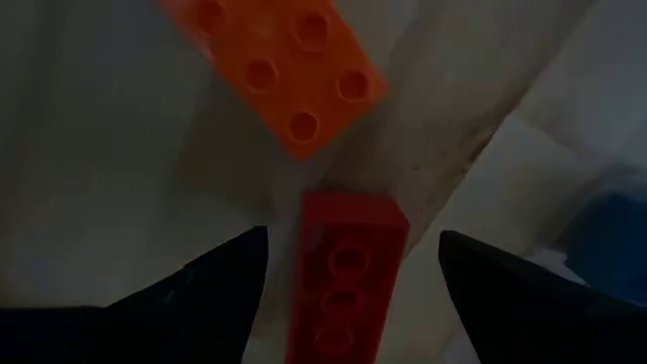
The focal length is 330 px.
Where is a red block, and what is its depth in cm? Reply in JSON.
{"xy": [356, 223], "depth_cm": 9.3}
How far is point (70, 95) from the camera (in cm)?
9.5
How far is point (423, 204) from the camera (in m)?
0.120
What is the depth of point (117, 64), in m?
0.093
